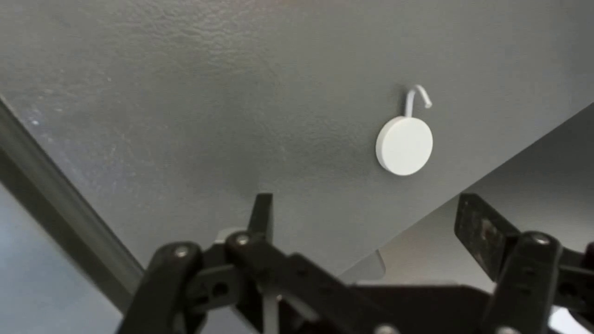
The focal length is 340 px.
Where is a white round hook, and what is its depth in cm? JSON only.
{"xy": [404, 145], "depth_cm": 19.3}
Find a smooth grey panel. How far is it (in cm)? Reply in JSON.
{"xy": [278, 116], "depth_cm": 17.3}
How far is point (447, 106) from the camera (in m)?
0.202
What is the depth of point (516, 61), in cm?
20.9
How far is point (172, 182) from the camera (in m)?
0.166
